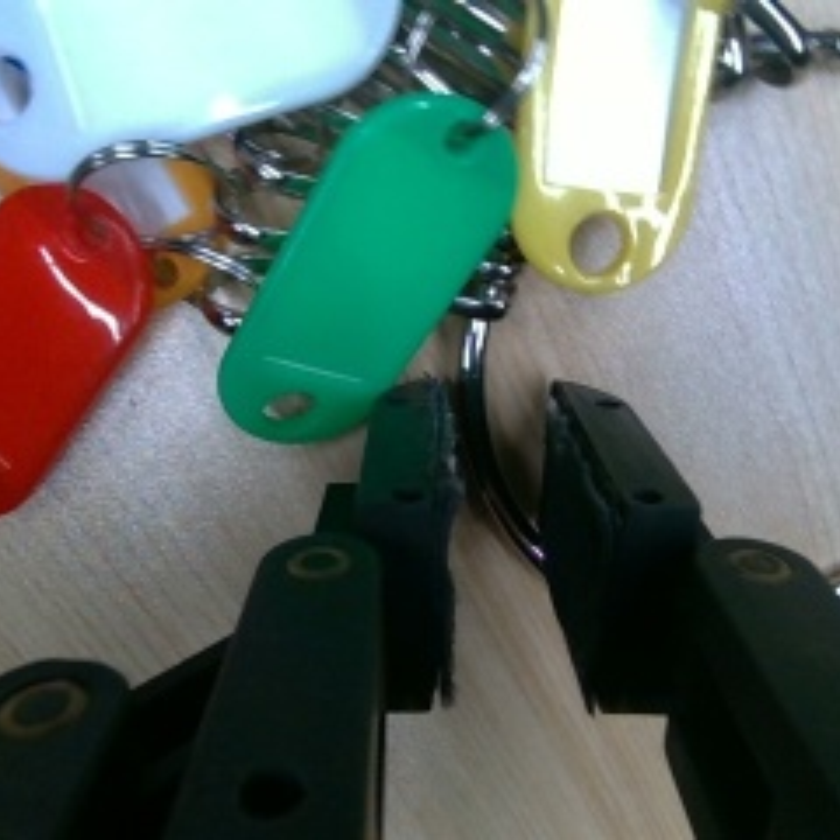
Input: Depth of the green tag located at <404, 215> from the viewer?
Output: Approximately 8.6 cm
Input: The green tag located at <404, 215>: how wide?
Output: Approximately 2.0 cm
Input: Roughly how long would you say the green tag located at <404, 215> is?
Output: Approximately 4.9 cm
